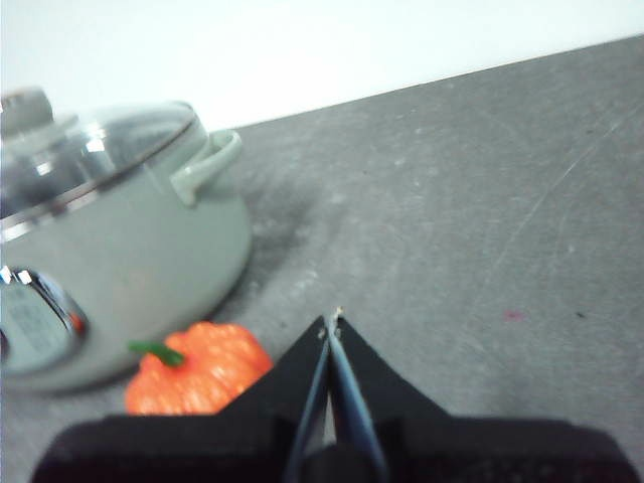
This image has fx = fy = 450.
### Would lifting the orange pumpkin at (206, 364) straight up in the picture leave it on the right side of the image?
No

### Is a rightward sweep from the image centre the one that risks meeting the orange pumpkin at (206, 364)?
No

